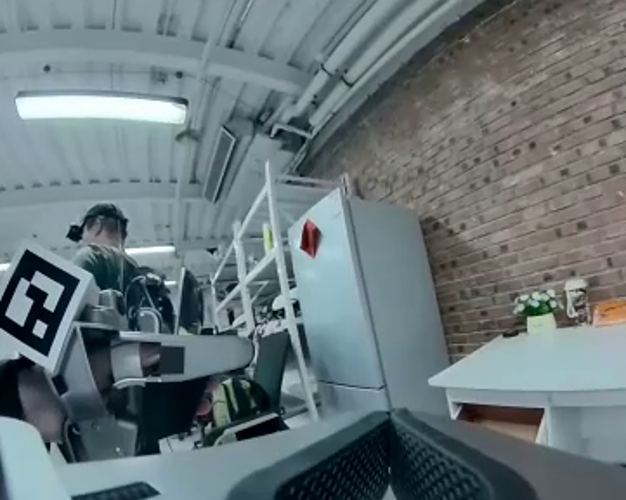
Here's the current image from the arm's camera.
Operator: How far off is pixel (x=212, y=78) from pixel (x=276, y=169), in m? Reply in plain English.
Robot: The segment joining pixel (x=276, y=169) and pixel (x=212, y=78) has a length of 1.07 m.
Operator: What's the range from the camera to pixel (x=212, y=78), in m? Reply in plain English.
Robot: The camera depth at pixel (x=212, y=78) is 1.85 m.
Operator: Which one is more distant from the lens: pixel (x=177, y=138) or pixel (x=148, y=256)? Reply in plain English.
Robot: Out of pixel (x=177, y=138) and pixel (x=148, y=256), the one further from the camera is pixel (x=148, y=256).
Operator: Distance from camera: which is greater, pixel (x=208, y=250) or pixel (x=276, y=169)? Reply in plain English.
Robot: Seen from the camera, of pixel (x=208, y=250) and pixel (x=276, y=169) the further one is pixel (x=208, y=250).
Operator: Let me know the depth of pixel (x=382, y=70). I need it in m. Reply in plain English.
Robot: The estimated depth of pixel (x=382, y=70) from the camera is 1.60 m.
